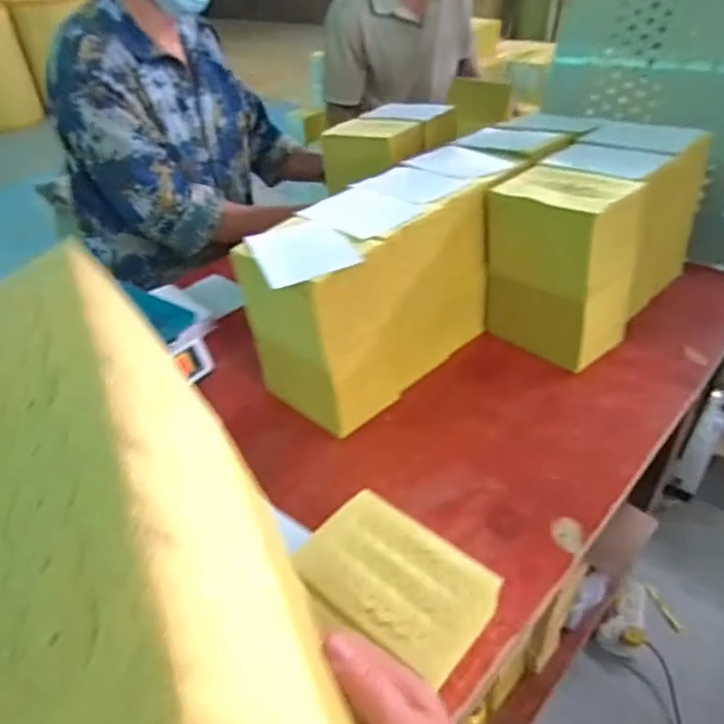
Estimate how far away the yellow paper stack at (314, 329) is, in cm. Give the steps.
Edges: (343, 269), (343, 438)
True size ~ 22.6 cm
Size in the image = 438 - 269 = 169 px
Focal length ~ 560 px
Depth = focal length * true size / size in the image = 560 * 22.6 / 169 = 74.9 cm
